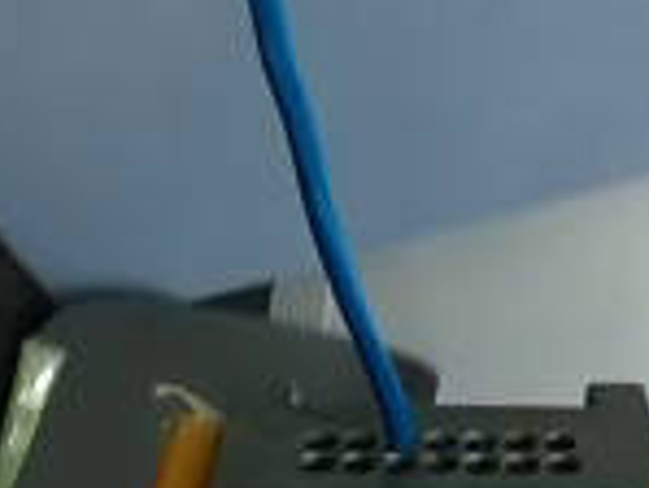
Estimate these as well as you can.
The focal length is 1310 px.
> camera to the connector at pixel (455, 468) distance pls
4.5 inches
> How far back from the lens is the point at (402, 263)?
39.6 inches
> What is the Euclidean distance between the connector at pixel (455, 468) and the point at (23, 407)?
29.2 inches
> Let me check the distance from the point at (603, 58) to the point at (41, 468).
16.4 inches
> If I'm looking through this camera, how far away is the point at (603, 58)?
27.7 inches
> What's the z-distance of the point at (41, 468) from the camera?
32.2 inches
